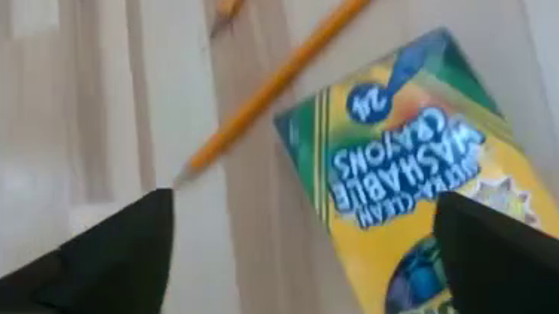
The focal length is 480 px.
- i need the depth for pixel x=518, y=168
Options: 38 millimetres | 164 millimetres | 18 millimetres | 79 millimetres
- 164 millimetres
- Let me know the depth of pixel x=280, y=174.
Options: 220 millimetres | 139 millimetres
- 220 millimetres
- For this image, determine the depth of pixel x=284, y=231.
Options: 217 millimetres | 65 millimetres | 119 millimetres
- 217 millimetres
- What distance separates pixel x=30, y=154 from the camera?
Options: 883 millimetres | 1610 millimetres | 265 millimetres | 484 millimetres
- 265 millimetres
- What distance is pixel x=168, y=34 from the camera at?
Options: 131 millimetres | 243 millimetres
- 243 millimetres
